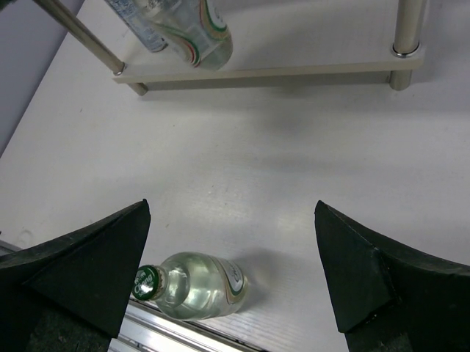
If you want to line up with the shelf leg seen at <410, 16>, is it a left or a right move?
Right.
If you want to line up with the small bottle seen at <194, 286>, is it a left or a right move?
Left.
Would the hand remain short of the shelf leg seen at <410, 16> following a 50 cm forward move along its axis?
No.
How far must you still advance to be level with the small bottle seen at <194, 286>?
0.6 cm.
